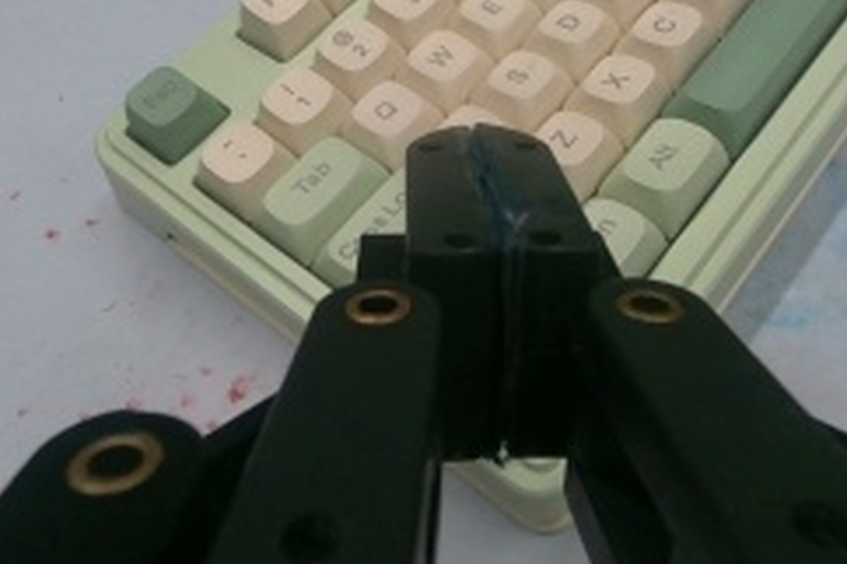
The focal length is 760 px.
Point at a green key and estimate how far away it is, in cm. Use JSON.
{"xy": [176, 110], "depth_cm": 17.4}
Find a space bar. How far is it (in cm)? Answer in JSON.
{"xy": [747, 75], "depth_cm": 15.8}
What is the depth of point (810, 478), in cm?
5.7
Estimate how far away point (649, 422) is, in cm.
6.5
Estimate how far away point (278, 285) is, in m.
0.158
